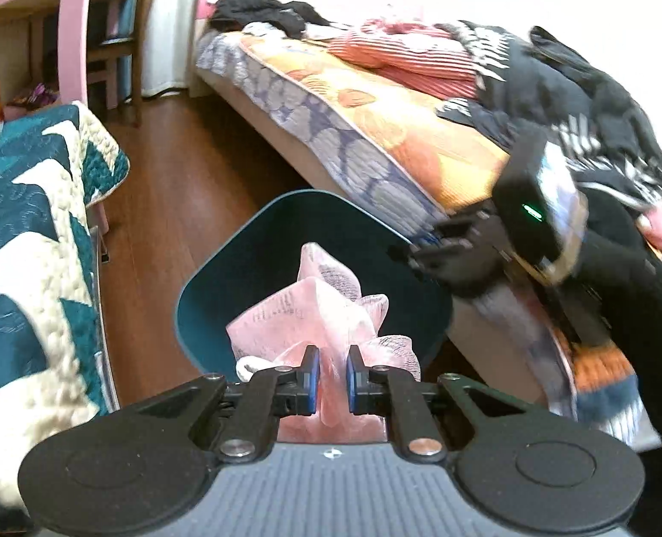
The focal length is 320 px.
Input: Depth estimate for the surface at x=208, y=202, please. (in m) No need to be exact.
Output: Roughly 0.84m from the viewpoint.
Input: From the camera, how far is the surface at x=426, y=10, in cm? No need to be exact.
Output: It's 161cm away.
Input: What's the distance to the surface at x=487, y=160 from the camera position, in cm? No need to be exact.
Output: About 43cm.
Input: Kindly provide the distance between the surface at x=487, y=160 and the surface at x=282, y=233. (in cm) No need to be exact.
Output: ~33cm
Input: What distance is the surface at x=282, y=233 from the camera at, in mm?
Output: 366mm from the camera.
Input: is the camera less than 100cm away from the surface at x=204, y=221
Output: Yes.
